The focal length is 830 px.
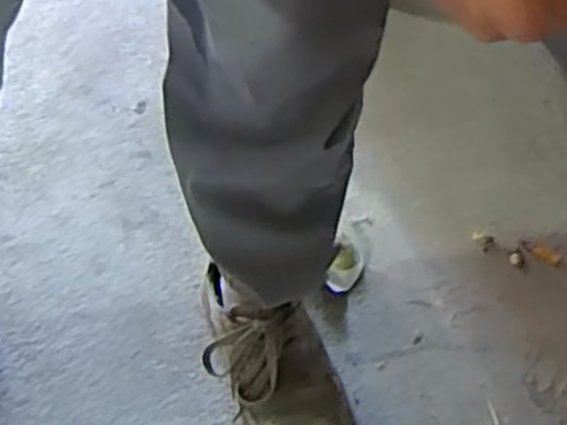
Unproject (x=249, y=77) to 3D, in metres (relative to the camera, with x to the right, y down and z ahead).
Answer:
(-0.023, -0.092, 0.569)

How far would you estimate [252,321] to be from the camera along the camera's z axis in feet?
2.47

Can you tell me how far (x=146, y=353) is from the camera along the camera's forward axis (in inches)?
33.40

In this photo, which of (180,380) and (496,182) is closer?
(180,380)

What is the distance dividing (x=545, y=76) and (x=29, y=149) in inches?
25.70

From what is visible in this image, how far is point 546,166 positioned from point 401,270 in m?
0.23

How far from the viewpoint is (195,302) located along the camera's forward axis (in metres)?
0.88

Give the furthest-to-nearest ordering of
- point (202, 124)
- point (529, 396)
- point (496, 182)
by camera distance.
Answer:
1. point (496, 182)
2. point (529, 396)
3. point (202, 124)

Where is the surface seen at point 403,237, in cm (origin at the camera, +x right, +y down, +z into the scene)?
(13.7, 2.9, 93.6)

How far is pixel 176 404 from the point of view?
2.685ft

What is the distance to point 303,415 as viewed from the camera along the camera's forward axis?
0.74 metres

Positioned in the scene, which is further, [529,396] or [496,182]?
[496,182]

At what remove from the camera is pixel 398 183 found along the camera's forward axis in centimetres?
97.6

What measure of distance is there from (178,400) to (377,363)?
0.20 meters

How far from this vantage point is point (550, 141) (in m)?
1.00

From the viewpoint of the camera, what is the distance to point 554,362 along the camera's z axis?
0.84 m

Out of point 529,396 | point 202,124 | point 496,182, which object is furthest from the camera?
point 496,182

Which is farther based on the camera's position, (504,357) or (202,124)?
(504,357)

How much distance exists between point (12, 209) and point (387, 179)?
1.455ft

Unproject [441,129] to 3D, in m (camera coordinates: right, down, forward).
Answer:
(0.197, -0.102, 1.025)

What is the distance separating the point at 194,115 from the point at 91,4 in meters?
0.62

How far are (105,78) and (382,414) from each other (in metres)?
0.56

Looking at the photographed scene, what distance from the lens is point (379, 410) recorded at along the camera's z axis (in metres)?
0.81
